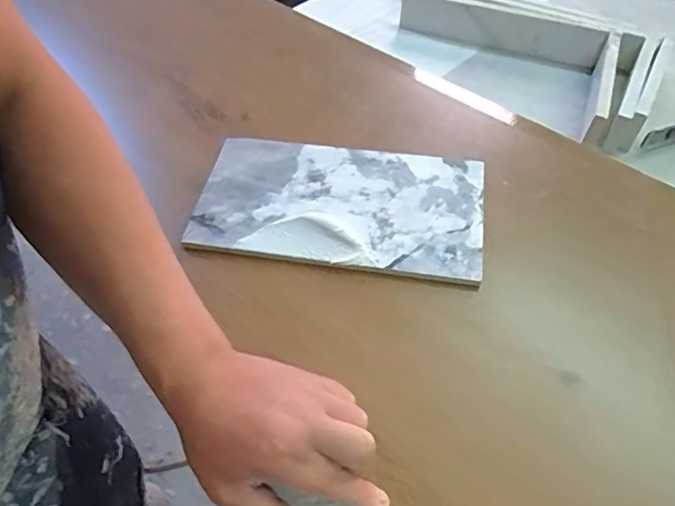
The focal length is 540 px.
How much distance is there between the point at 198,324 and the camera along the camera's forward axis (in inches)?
14.69

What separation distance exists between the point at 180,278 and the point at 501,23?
2.168 ft

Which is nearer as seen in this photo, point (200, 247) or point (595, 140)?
point (200, 247)

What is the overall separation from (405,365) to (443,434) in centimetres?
6.2

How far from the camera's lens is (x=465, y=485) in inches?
14.89

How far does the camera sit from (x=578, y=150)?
569mm

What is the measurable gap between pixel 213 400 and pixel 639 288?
0.380 metres

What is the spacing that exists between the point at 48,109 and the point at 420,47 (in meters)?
0.603

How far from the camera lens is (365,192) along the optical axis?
536 mm

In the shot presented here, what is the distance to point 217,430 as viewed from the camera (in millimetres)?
334

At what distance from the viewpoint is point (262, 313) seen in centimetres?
46.4

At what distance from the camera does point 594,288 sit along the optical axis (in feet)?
1.605

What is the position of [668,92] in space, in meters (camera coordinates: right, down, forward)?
(0.471, -0.228, 0.771)

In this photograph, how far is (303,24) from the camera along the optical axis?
2.415 ft

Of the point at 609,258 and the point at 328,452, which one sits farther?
the point at 609,258

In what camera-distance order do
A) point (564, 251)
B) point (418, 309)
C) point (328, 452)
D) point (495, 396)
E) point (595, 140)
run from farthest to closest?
1. point (595, 140)
2. point (564, 251)
3. point (418, 309)
4. point (495, 396)
5. point (328, 452)

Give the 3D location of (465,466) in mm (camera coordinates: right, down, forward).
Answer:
(92, 154, 387)

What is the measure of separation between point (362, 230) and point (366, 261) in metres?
0.036

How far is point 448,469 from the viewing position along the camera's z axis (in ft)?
1.264

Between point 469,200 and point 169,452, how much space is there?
1093mm

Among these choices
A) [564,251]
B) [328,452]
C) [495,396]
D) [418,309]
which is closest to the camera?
[328,452]

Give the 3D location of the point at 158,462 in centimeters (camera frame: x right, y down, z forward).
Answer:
(-43.2, 50.4, 128.3)

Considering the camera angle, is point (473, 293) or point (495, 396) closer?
point (495, 396)
